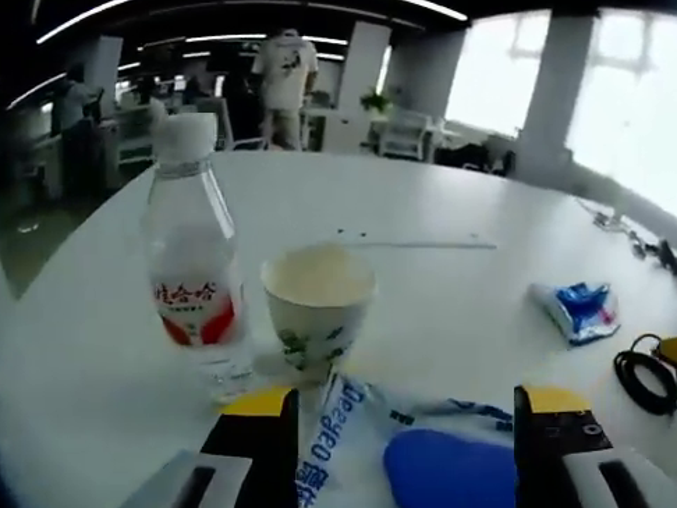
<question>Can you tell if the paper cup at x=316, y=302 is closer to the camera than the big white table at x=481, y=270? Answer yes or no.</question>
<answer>yes</answer>
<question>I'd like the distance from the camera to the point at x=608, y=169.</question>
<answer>In this image, the depth of the point at x=608, y=169 is roughly 1.610 m.</answer>
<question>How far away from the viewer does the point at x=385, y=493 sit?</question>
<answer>The range from the camera to the point at x=385, y=493 is 0.126 m.</answer>
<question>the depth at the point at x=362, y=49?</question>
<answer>From the lens, the point at x=362, y=49 is about 4.503 m away.</answer>
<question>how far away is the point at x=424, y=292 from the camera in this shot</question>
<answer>Along the camera's viewing axis, the point at x=424, y=292 is 0.316 m out.</answer>
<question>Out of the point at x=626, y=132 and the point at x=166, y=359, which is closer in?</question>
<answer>The point at x=626, y=132 and the point at x=166, y=359 differ in depth, and the closer of them is the point at x=166, y=359.</answer>
